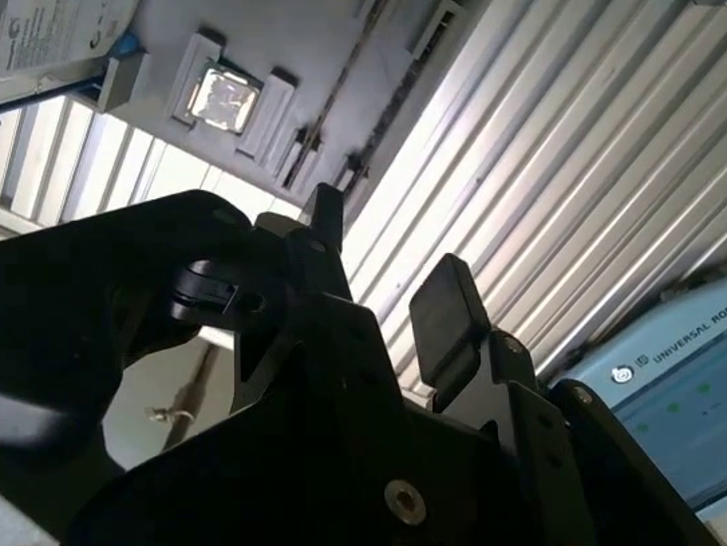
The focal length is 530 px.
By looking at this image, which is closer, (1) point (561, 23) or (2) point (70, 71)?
(2) point (70, 71)

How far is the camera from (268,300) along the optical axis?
103 millimetres

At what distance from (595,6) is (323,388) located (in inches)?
12.54

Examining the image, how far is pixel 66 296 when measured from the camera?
74 mm

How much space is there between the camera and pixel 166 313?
0.095m

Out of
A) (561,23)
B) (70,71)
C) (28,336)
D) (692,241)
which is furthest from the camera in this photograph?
(692,241)

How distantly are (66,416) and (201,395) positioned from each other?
0.565 metres

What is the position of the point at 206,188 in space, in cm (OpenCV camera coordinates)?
(-10.7, -5.8, 36.2)

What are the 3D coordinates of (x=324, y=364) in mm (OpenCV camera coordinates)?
(-6, 14, 81)

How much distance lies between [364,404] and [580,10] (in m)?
0.315

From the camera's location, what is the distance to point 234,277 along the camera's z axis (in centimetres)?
9.8

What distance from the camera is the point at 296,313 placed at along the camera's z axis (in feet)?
0.308

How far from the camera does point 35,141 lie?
1.140ft

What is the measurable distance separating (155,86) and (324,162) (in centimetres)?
11.2

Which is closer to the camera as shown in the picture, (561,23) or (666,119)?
(561,23)

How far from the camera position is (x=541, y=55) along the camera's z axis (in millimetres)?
318

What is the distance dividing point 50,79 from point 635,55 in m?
0.325

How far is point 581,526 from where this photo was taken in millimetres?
72

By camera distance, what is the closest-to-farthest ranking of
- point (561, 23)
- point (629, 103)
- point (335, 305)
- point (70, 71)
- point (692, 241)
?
point (335, 305) < point (70, 71) < point (561, 23) < point (629, 103) < point (692, 241)

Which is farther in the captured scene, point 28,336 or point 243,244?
point 243,244

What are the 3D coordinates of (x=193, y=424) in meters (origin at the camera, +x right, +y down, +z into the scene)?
(-0.179, 0.160, 0.561)

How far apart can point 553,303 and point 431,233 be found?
4.47 inches

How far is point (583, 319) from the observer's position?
41.5 centimetres
